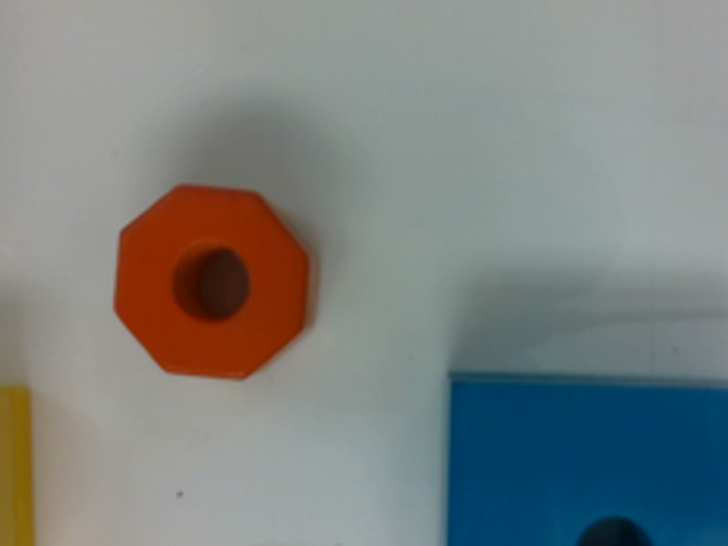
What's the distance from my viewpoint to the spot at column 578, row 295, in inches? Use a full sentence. The spot at column 578, row 295 appears at a camera distance of 8.9 in.
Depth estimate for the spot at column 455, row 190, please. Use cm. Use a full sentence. From the viewpoint of this photo, the spot at column 455, row 190 is 22.8 cm away.
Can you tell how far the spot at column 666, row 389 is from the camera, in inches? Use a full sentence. The camera sees the spot at column 666, row 389 at a depth of 7.7 in.
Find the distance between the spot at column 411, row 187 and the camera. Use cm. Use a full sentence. The camera is separated from the spot at column 411, row 187 by 22.9 cm.
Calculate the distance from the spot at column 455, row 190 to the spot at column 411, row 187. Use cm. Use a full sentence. Going straight from the spot at column 455, row 190 to the spot at column 411, row 187 covers 1.0 cm.
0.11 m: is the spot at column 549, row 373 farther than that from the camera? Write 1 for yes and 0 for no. 1
